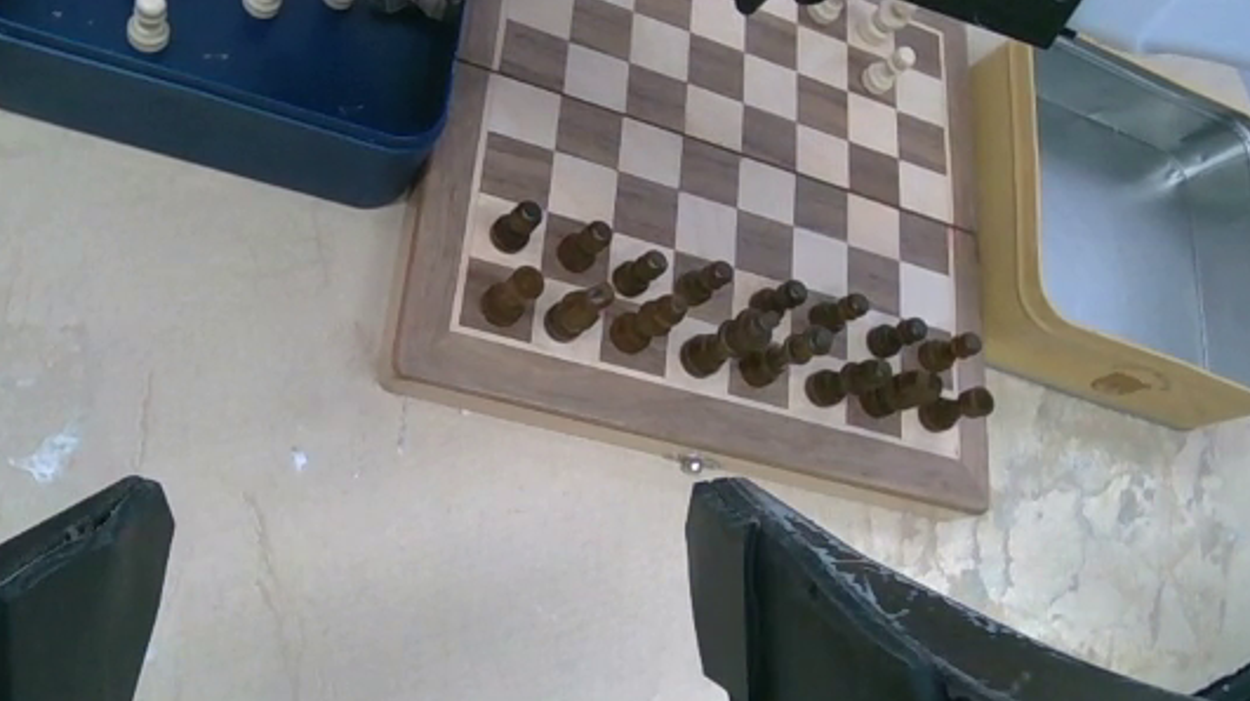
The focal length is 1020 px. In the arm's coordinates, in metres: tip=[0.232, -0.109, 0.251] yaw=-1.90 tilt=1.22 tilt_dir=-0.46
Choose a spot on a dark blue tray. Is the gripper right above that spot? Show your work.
Dark blue tray: at (288, 114)
Going straight down, the gripper lands at: (239, 625)
Gap right in the picture: about -0.007 m, after correcting for the viewing angle (in raw pixels, the point is right of the landing spot)
Gap up in the picture: about 0.175 m
Picture right, in the arm's axes = (cos(yaw), sin(yaw)) = (cos(-1.90), sin(-1.90)) = (-0.323, -0.946)
Picture up, in the arm's axes = (-sin(yaw), cos(yaw)) = (0.946, -0.323)
Move = gap right * picture right + gap up * picture up = -0.007 * (-0.323, -0.946) + 0.175 * (0.946, -0.323) = (0.168, -0.050) m
Goal = tip + move = (0.232, -0.109) + (0.168, -0.050) = (0.400, -0.159) m
Length of the move = sqrt(0.168^2 + (-0.050)^2) = 0.175 m
Lined up (within 0.02 m)? 0.175 >= 0.02, so no
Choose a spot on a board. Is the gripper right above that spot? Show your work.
Board: at (662, 114)
Going straight down, the gripper lands at: (239, 625)
Gap right in the picture: about 0.165 m
Gap up in the picture: about 0.231 m
Picture right, in the arm's axes = (cos(yaw), sin(yaw)) = (cos(-1.90), sin(-1.90)) = (-0.323, -0.946)
Picture up, in the arm's axes = (-sin(yaw), cos(yaw)) = (0.946, -0.323)
Move = gap right * picture right + gap up * picture up = 0.165 * (-0.323, -0.946) + 0.231 * (0.946, -0.323) = (0.165, -0.231) m
Goal = tip + move = (0.232, -0.109) + (0.165, -0.231) = (0.397, -0.340) m
Length of the move = sqrt(0.165^2 + (-0.231)^2) = 0.284 m
Lined up (within 0.02 m)? 0.284 >= 0.02, so no
